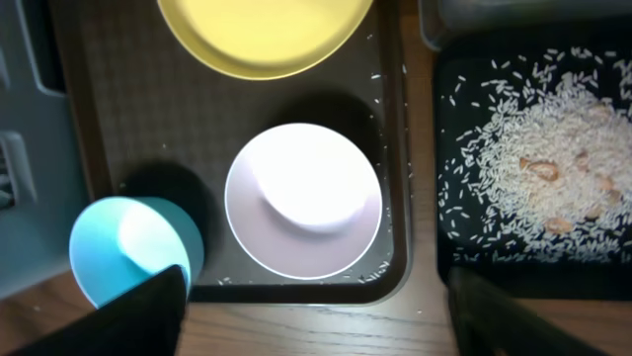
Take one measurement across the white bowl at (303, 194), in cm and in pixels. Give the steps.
Real size ≈ 12.0 cm
Opposite edges: (225, 201), (381, 201)
Size in the image = 381 - 225 = 156 px
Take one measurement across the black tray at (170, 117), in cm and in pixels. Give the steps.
Real size ≈ 30.3 cm
Opposite edges: (82, 151), (406, 151)
Size in the image = 406 - 82 = 324 px
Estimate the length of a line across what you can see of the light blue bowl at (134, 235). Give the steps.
Real size ≈ 11.7 cm
Opposite edges: (70, 258), (199, 234)
Size in the image = sqrt((199 - 70)^2 + (258 - 234)^2) = 131 px
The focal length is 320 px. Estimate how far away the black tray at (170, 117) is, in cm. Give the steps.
Depth = focal length * real size / size in the image = 320 * 30.3 / 324 = 29.9 cm
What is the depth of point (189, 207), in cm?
30.9
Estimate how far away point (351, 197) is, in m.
0.269
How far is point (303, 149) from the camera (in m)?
0.271
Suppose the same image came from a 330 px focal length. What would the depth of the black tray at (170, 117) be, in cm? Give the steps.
Depth = focal length * real size / size in the image = 330 * 30.3 / 324 = 30.9 cm
